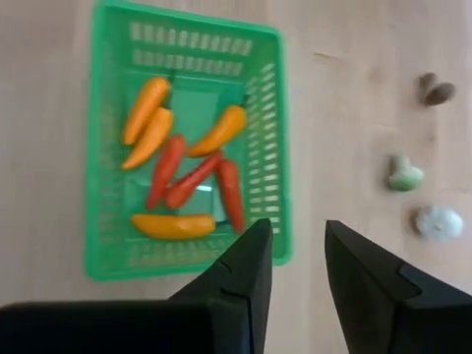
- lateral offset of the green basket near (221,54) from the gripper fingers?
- left: 45mm
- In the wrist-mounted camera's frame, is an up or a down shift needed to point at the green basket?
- up
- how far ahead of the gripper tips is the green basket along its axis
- 142mm
